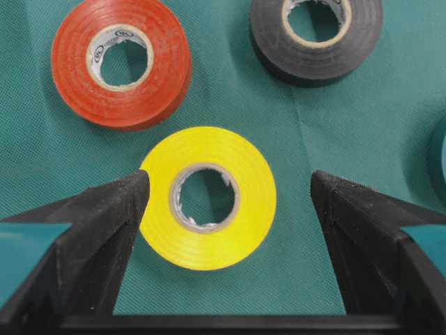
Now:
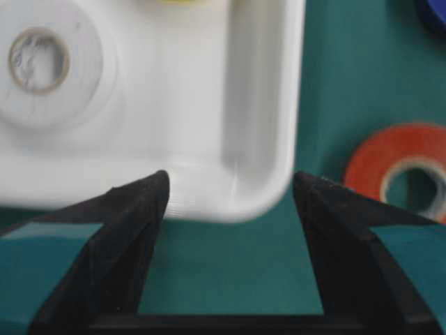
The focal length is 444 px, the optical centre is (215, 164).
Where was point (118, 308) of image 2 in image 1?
on the gripper
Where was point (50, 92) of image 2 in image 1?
out of view
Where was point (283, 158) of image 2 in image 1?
out of view
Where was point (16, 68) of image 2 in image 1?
out of view
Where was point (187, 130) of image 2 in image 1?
out of view
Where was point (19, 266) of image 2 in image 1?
on the gripper
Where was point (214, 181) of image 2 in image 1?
out of view
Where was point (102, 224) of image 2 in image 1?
on the gripper
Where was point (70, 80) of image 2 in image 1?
out of view
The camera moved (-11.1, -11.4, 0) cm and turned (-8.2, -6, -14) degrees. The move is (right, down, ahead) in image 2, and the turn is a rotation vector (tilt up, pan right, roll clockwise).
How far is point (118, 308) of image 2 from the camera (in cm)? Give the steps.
In image 1: it moves with the camera, so can't triangulate
Depth by eye ≈ 12.4 cm
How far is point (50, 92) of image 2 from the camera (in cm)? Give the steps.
In image 1: out of view, so can't triangulate
Depth by eye ≈ 24.6 cm
